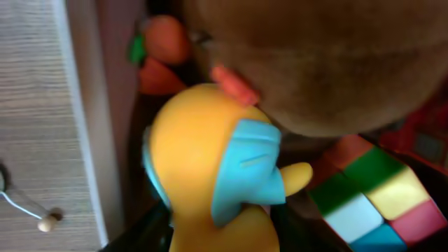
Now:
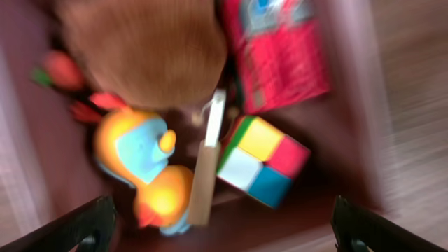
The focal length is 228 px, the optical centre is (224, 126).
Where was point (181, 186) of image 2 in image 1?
hidden
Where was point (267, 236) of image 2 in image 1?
out of view
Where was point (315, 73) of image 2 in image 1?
out of view
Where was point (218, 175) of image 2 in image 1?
[325, 218]
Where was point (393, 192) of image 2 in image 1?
out of view
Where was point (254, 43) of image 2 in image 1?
out of view
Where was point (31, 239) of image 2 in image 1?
on the gripper
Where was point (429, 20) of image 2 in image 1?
out of view
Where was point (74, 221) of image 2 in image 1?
on the gripper
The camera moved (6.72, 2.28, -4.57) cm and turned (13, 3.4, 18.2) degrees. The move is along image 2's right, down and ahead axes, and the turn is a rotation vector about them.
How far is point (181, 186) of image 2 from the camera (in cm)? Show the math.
Same point in image 1: hidden, so can't triangulate
Depth by eye ≈ 15.9 cm
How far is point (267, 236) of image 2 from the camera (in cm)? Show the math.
Same point in image 1: out of view, so can't triangulate
Depth by eye ≈ 14.3 cm
